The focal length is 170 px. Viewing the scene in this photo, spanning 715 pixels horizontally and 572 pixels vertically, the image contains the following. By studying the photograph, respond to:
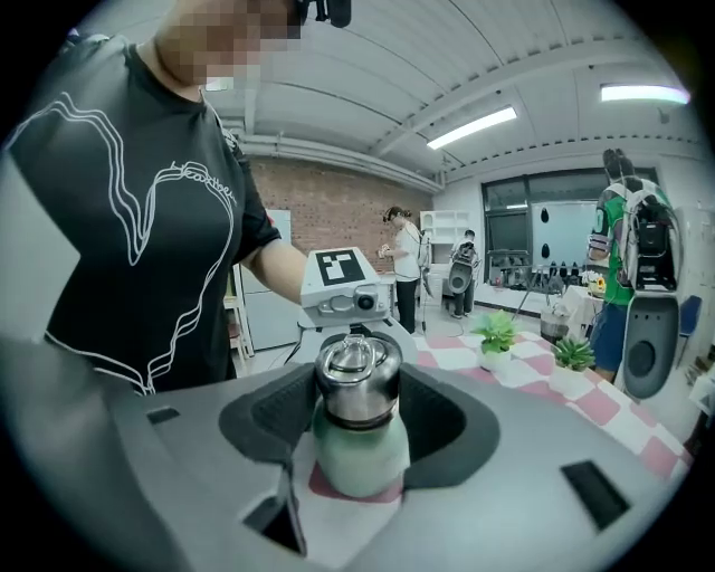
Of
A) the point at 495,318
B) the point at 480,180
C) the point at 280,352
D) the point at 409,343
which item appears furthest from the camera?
the point at 480,180

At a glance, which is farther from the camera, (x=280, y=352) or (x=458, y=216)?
(x=458, y=216)

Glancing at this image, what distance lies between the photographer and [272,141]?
156.6 cm

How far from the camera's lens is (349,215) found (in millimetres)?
2659

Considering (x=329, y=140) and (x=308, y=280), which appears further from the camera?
(x=329, y=140)

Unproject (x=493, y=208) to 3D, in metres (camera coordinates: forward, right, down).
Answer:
(2.724, 2.811, -1.525)

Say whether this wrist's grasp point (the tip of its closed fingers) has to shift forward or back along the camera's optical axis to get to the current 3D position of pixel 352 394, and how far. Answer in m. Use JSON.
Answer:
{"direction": "back", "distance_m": 0.033}

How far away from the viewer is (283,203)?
84.18 inches

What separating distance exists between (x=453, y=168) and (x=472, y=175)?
44.2cm

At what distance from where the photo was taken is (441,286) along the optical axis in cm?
287.8

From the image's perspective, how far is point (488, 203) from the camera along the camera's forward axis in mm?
2785

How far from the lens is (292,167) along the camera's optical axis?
2.105 m

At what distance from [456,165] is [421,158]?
84.2 centimetres

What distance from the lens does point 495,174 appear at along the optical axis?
2.376 meters

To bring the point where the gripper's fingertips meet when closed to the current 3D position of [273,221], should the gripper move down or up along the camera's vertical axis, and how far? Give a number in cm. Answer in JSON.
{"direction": "up", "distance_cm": 67.7}

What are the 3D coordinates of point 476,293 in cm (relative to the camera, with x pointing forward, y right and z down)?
(311.9, 254.5, 22.9)

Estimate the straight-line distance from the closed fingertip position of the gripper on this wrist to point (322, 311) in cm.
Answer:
7.4

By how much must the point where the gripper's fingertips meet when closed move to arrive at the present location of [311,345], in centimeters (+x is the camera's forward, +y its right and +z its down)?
(4.5, -3.6, 0.7)

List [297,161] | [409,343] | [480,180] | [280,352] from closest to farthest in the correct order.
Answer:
[409,343], [280,352], [297,161], [480,180]

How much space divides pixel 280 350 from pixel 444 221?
137.98 inches

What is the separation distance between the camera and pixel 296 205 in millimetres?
2234

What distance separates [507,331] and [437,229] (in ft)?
11.100

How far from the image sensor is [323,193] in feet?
7.892

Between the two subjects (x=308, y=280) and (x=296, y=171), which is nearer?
(x=308, y=280)

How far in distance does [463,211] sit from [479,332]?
3528mm

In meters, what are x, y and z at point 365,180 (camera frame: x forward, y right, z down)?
(2.720, 0.169, -1.818)

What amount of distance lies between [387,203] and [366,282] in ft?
10.601
